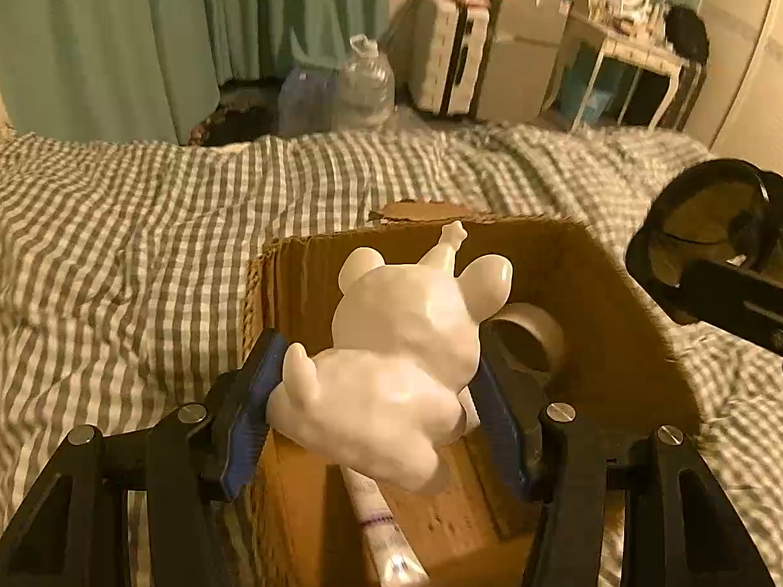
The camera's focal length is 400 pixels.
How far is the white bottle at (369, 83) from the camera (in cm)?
166.1
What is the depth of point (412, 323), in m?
0.088
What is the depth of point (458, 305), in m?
0.095
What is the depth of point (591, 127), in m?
2.150
